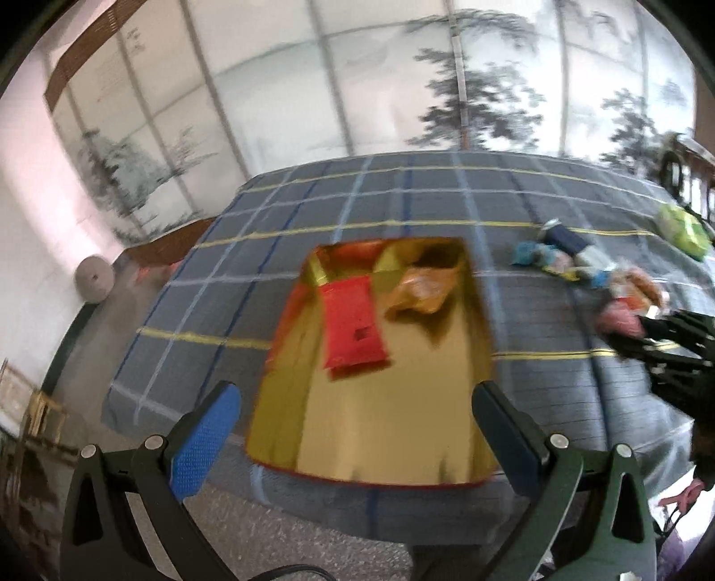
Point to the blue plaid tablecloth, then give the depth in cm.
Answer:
[402,201], 43.8 cm

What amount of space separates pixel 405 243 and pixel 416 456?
0.693ft

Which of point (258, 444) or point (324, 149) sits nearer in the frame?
point (258, 444)

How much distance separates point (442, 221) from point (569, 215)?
0.765 feet

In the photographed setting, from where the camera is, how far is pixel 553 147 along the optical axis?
2.749 ft

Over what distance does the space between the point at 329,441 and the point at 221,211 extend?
1.493 m

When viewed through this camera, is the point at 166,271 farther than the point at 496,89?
Yes

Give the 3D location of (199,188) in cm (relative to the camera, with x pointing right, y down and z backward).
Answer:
(-85.9, -63.1, -123.9)

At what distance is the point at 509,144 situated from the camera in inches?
34.53

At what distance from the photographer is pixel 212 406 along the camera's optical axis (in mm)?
83

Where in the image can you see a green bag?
(684, 230)

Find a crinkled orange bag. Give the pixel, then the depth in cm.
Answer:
[422, 291], 26.0 cm

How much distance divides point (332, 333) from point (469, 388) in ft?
0.456

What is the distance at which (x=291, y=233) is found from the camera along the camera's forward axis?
1.439 feet

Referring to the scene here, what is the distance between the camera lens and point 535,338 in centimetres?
22.9

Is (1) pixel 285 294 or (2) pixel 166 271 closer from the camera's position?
(1) pixel 285 294

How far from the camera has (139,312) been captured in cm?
154.8

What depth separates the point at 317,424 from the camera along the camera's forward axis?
0.741 ft

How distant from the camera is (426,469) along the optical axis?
18.2 cm

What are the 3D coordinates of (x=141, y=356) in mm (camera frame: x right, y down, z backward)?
(-330, 82, -323)

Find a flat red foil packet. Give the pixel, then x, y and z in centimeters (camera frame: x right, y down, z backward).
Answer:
[353, 329], at (-0.3, 2.5, -26.6)
